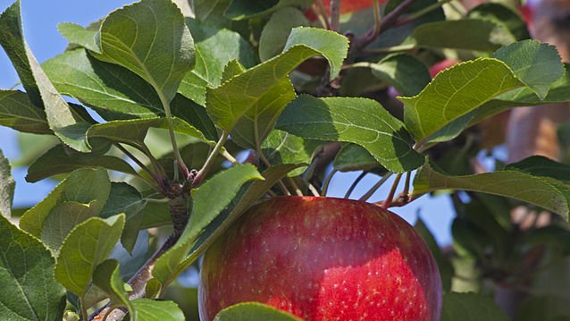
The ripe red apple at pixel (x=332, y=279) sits 50.4 cm from the camera.
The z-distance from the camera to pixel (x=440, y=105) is 49.9 cm.
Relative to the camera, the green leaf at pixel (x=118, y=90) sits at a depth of 52.0 cm.
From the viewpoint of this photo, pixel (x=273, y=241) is 50.7 cm away.
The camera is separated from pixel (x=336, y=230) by 50.8 cm.
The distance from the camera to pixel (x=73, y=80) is 51.9 cm.
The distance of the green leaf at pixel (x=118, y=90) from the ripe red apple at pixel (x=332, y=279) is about 10.0 cm.
